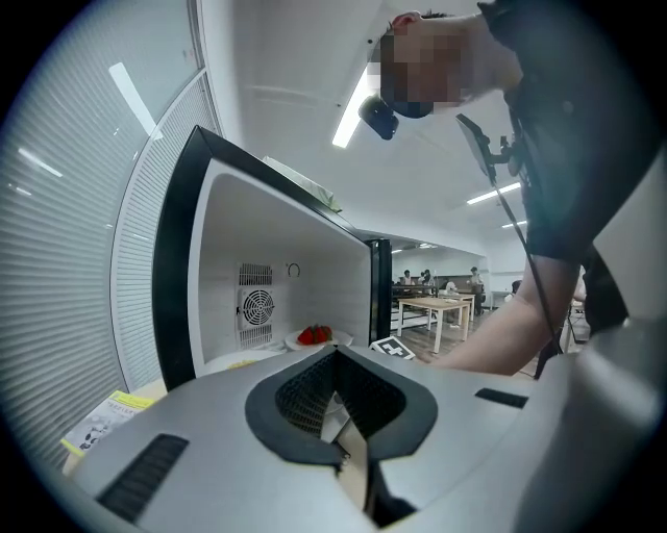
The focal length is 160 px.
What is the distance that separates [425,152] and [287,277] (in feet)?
11.740

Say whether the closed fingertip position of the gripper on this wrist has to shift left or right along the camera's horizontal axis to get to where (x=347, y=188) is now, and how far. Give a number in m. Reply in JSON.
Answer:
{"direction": "right", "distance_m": 0.298}

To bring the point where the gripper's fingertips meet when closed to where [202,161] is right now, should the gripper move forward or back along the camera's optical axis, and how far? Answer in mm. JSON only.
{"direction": "back", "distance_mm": 30}

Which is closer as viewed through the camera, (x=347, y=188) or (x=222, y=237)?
(x=222, y=237)

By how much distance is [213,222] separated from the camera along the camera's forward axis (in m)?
0.155

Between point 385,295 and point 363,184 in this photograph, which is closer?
point 385,295

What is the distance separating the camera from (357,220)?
306.6cm

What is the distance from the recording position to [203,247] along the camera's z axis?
0.240 meters

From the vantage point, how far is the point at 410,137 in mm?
2135

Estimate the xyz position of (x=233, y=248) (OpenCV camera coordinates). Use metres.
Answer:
(-0.199, -0.044, 0.288)

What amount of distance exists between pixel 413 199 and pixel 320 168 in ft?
7.607

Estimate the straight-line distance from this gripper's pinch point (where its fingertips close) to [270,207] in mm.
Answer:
151

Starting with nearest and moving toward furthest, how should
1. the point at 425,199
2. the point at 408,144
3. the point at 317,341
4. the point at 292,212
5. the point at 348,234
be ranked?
the point at 292,212, the point at 348,234, the point at 317,341, the point at 408,144, the point at 425,199

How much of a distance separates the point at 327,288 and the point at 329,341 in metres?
0.154

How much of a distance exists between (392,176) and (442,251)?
9.552 feet

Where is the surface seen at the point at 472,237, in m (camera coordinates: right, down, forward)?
(4.552, -1.044, 4.098)

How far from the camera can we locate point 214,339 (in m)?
0.251

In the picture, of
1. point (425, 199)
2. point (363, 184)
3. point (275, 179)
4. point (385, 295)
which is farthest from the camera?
point (425, 199)

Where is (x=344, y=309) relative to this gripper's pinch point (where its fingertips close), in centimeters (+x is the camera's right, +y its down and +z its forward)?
(2.5, 5.7, 31.8)

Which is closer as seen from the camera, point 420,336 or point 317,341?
point 317,341

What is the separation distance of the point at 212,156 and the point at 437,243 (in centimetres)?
460.6

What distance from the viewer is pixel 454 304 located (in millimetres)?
2178

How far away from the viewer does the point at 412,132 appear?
2.019 metres

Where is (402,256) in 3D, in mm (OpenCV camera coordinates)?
(2034, -384, 4345)

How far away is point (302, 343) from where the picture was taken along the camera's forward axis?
0.330m

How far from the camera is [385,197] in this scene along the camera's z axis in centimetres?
323.9

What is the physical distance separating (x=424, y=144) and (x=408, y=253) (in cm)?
287.5
